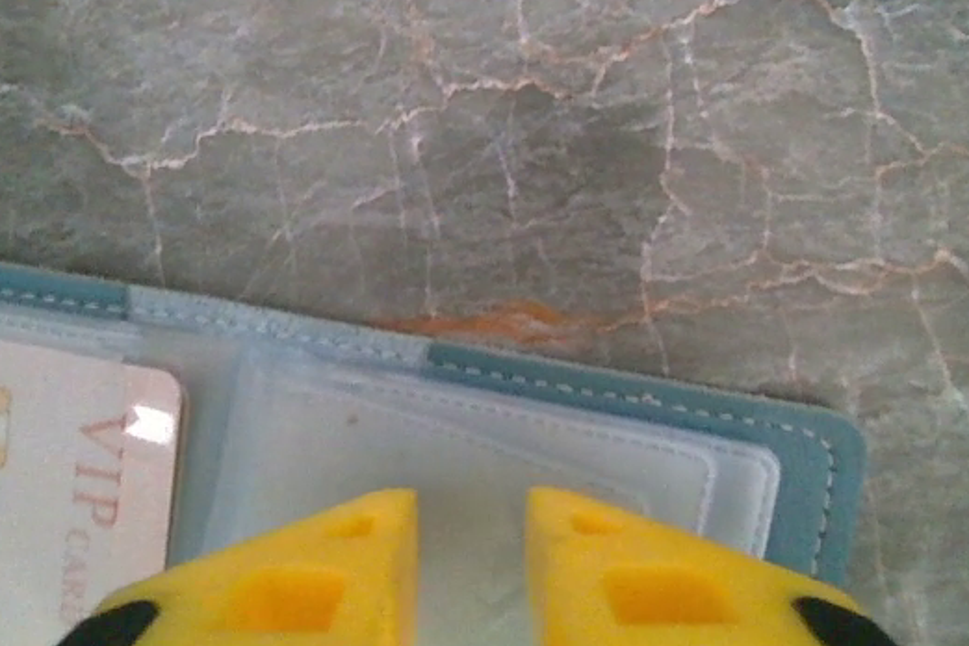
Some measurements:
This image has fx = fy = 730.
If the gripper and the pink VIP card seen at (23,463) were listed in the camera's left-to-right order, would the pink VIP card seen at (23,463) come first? Yes
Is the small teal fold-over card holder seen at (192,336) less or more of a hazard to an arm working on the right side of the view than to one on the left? Less
